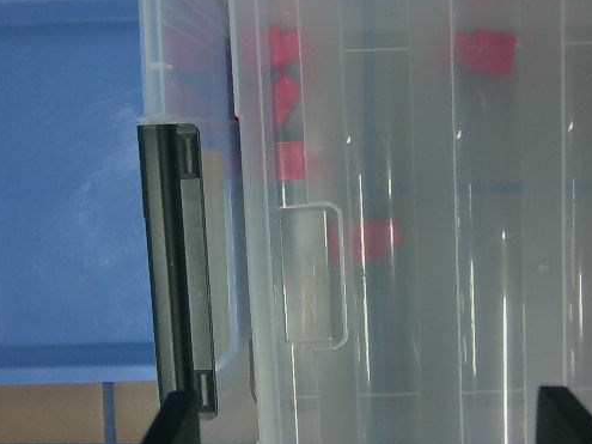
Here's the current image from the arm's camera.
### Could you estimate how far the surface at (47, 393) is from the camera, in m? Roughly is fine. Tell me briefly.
From the viewpoint of this photo, the surface at (47, 393) is 0.52 meters away.

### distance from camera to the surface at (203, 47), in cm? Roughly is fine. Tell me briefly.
From where the picture was taken, the surface at (203, 47) is about 37 centimeters away.

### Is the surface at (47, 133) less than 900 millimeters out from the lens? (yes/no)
Yes

